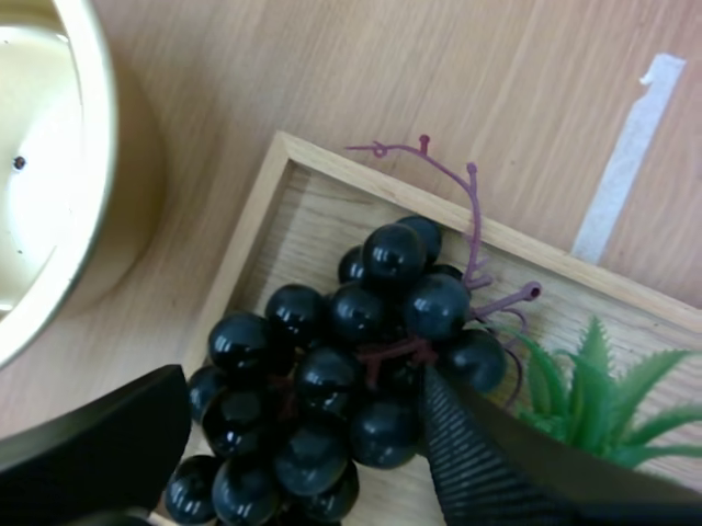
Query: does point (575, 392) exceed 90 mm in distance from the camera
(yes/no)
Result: yes
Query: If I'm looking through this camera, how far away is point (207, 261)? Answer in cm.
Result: 18.5 cm
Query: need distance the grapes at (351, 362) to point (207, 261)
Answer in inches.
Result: 3.6 in
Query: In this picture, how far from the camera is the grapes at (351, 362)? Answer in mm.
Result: 126 mm
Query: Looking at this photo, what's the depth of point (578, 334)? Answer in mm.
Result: 167 mm
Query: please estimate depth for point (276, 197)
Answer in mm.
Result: 164 mm
